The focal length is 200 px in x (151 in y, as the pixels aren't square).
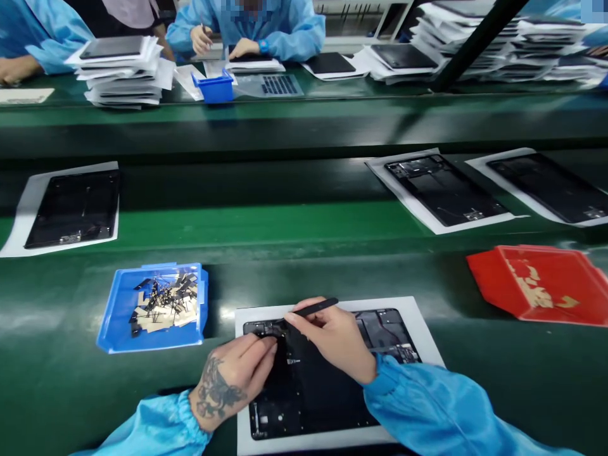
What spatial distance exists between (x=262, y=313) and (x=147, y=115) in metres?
0.843

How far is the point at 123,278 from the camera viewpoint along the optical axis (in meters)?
0.251

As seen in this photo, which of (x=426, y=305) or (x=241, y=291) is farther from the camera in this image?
(x=426, y=305)

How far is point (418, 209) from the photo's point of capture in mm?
488

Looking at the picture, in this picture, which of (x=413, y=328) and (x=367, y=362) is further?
(x=413, y=328)

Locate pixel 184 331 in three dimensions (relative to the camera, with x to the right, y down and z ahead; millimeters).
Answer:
(-175, 202, 268)

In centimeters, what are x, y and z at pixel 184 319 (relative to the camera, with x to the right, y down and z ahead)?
(-17.8, 18.2, 27.2)

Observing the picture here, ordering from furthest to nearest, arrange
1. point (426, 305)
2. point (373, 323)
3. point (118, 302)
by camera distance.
point (426, 305) > point (373, 323) > point (118, 302)

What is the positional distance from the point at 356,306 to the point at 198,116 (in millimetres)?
842

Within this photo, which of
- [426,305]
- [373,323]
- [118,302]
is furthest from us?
[426,305]

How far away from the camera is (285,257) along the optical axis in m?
0.368

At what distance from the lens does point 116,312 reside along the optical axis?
0.765ft

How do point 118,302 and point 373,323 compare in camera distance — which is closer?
point 118,302

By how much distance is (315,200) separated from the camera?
49.3cm

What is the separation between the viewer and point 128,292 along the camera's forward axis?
0.258 meters

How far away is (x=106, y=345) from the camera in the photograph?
20.9 cm

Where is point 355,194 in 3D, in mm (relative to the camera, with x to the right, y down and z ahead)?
(120, -111, 529)

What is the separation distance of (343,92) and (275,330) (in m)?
0.922

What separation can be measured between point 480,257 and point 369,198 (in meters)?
0.241

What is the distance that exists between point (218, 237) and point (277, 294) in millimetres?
177

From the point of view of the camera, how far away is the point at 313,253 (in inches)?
14.98

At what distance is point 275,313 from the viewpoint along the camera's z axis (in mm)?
305

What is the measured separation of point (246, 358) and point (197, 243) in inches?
9.71
